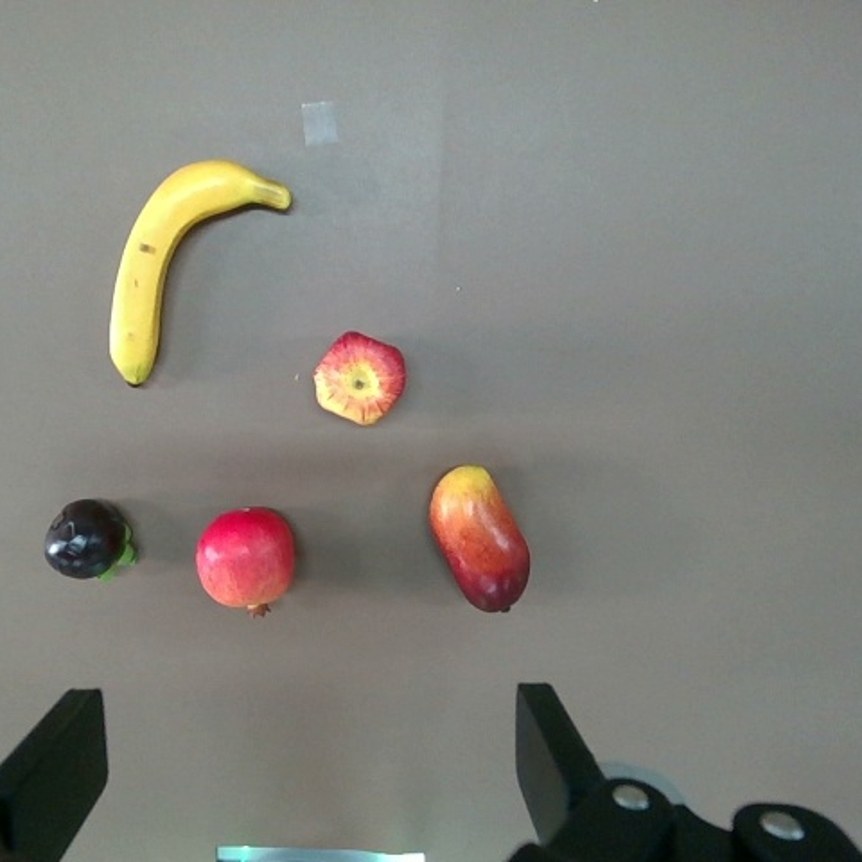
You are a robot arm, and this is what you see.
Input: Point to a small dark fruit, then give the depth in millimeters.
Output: (88, 541), 542 millimetres
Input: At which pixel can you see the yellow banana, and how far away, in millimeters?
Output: (160, 261), 509 millimetres
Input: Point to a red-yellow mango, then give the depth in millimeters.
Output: (480, 536), 523 millimetres
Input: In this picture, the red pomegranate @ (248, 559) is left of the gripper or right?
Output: The red pomegranate @ (248, 559) is positioned to the gripper's left.
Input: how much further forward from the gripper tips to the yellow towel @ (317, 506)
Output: This image doesn't seem to have a yellow towel in it.
